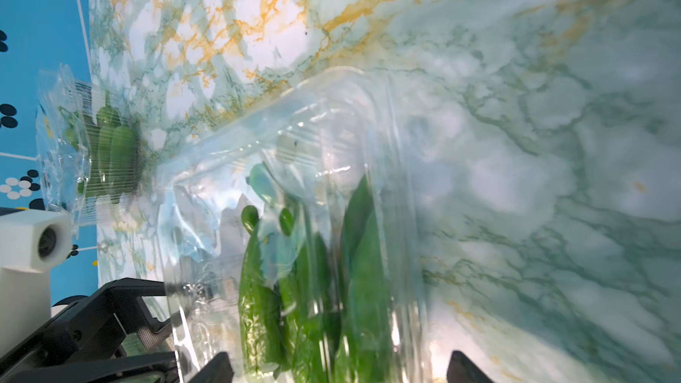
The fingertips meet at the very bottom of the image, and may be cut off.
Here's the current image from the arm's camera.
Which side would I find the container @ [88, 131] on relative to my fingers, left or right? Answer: Hmm, left.
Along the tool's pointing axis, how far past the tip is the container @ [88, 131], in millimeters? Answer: Still 246 millimeters.
